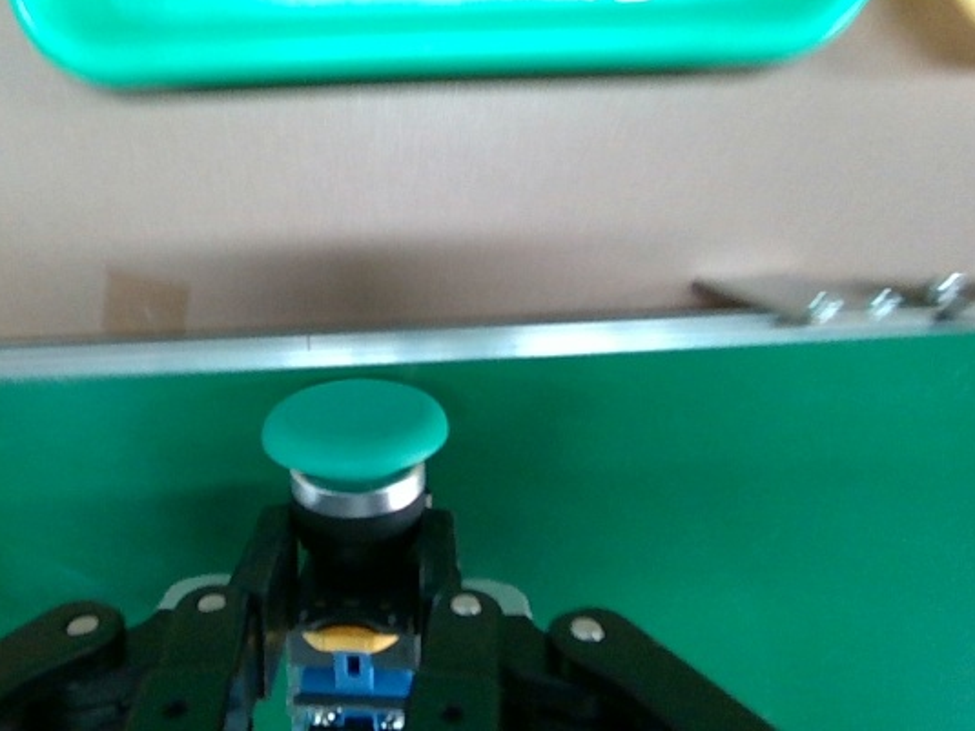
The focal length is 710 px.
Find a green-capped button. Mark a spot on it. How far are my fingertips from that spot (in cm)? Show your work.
Where the fingertips would meet: pixel (360, 553), depth ≈ 16.4 cm
Green-capped button: pixel (352, 429), depth ≈ 14.7 cm
Ahead = object depth − fingertip depth = 14.7 − 16.4 = -1.7 cm
Right of the fingertips ≈ -0.1 cm
Down from the fingertips ≈ -3.2 cm
Straight-line distance = √(ahead² + right² + down²) = √((-1.7)² + (-0.1)² + (-3.2)²) = 3.6 cm
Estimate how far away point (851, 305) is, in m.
0.185
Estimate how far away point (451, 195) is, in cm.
23.7
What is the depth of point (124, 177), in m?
0.239
